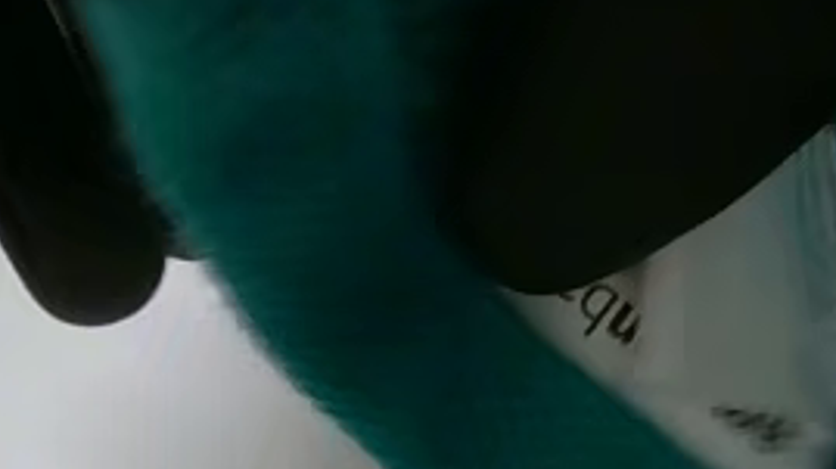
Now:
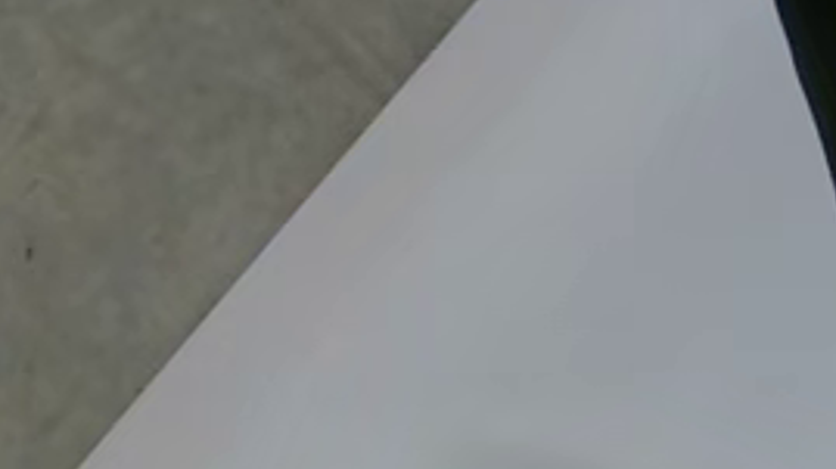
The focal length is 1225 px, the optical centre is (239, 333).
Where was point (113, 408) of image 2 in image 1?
out of view
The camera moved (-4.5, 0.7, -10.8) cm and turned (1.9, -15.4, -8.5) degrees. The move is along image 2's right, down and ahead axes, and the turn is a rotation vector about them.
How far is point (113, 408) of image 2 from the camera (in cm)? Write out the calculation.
In image 1: out of view, so can't triangulate
Depth by eye ≈ 69.5 cm
